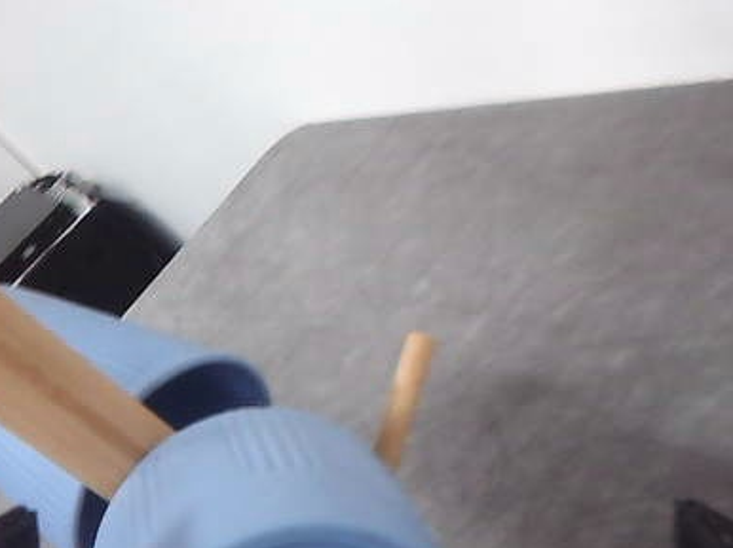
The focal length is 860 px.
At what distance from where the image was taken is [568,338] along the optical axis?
48.8 cm

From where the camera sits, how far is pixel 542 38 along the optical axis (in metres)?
0.643

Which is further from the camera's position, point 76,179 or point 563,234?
point 76,179

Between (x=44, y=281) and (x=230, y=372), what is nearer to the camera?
(x=230, y=372)

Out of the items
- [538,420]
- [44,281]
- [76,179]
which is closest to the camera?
[538,420]

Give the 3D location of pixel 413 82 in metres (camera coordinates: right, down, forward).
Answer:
(0.042, -0.172, 0.787)

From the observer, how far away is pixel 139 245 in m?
1.759

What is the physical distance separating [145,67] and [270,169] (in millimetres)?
302

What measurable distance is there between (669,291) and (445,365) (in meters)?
0.142

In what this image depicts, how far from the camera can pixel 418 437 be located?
506 millimetres

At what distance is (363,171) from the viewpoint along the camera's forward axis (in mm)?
801

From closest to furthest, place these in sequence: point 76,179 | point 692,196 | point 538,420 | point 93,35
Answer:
point 538,420
point 692,196
point 93,35
point 76,179

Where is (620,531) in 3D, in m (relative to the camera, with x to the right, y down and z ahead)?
(0.114, 0.116, 0.382)

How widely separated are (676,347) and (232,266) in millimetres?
496

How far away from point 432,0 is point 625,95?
171 mm

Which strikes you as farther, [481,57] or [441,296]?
[481,57]

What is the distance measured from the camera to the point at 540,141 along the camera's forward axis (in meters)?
0.651

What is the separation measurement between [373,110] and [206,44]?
9.43 inches

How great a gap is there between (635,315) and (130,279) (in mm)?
1421

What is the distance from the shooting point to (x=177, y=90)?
1129 millimetres

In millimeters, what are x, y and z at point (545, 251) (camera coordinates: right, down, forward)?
(115, -14, 555)

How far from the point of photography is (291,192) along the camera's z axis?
0.875 m

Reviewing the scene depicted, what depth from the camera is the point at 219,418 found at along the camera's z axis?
0.173 metres
